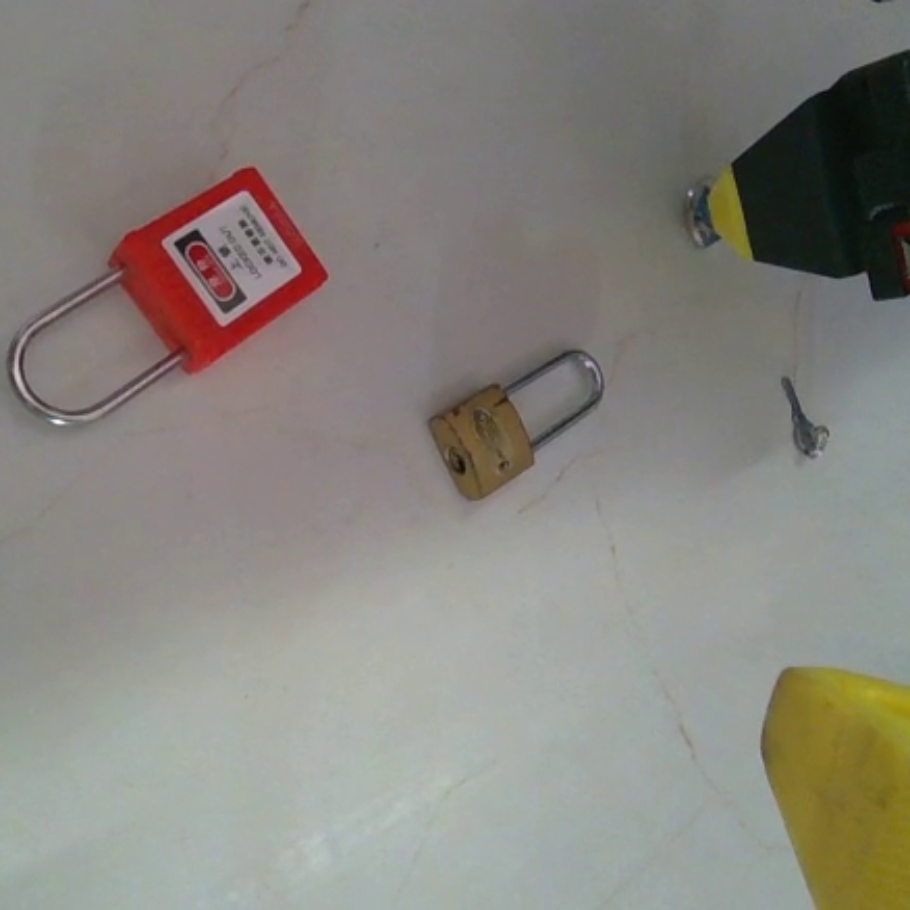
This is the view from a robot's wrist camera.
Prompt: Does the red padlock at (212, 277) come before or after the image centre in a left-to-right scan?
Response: Before

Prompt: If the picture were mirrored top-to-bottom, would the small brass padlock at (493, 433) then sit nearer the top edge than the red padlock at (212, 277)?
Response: Yes

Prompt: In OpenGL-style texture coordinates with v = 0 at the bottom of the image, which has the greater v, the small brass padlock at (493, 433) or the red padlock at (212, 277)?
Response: The red padlock

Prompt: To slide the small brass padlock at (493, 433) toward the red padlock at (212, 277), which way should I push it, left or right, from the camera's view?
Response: Left

